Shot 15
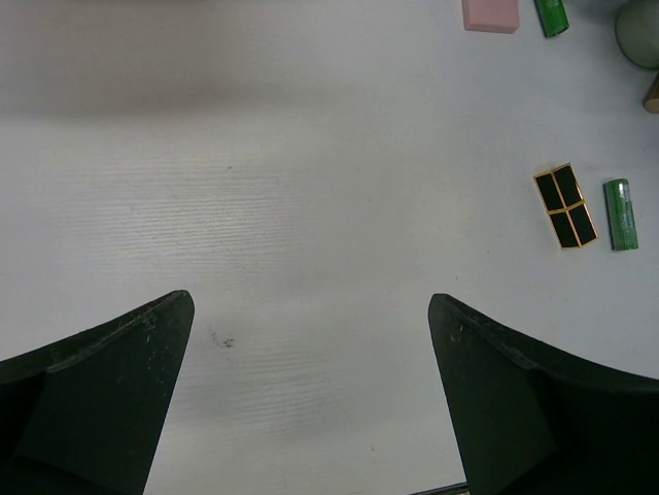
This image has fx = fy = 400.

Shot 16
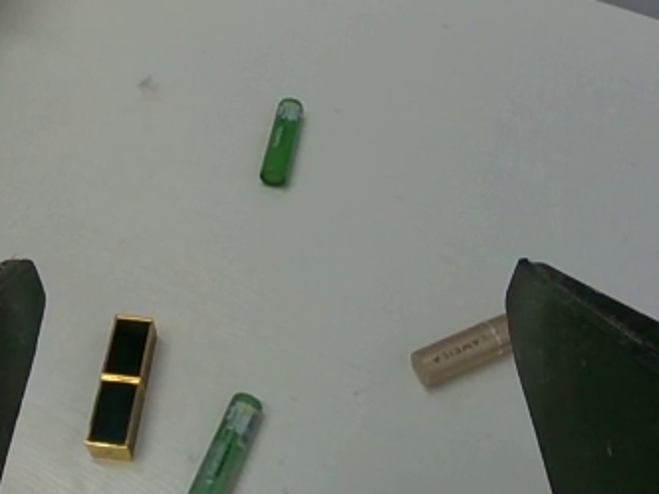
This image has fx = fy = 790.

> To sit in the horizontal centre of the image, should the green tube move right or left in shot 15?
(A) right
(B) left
(B) left
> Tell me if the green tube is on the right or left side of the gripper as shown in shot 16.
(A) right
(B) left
(B) left
